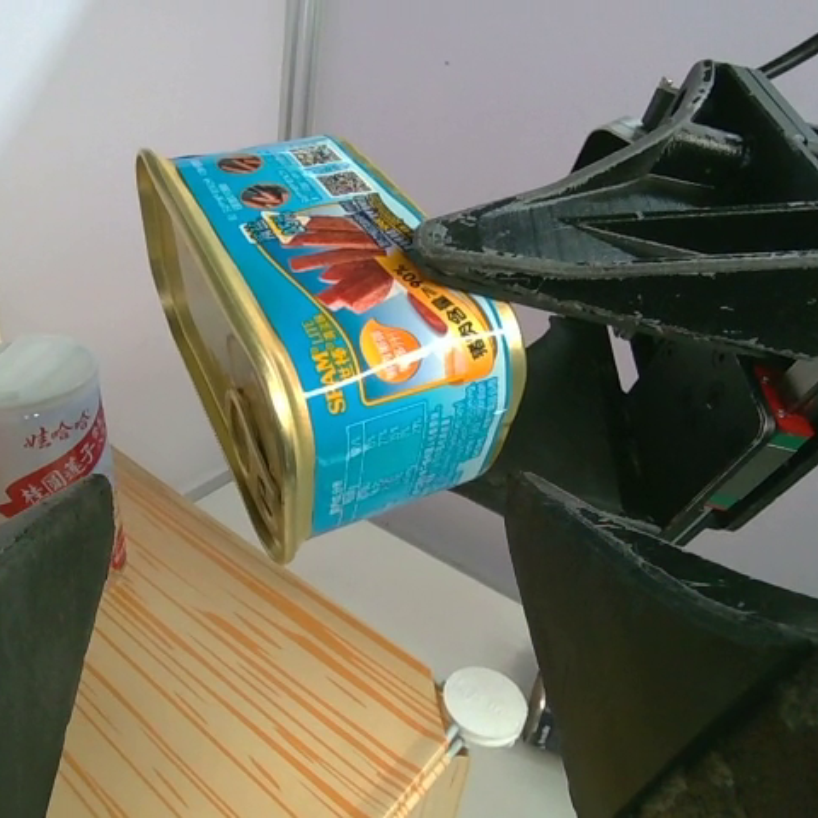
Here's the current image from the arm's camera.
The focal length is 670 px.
How wide does the hand have to open to take the white lid seen at x=484, y=699? ~3.5 cm.
Find the real distance, not the image one, between the white lid seen at x=484, y=699 and the white-red can seen at x=26, y=404. ~23.2 cm.
As seen in the photo, which lies farther from the camera: the white lid seen at x=484, y=699 or the gold tin seen at x=237, y=358? The white lid.
Estimate depth: the white-red can seen at x=26, y=404. ~27.5 cm.
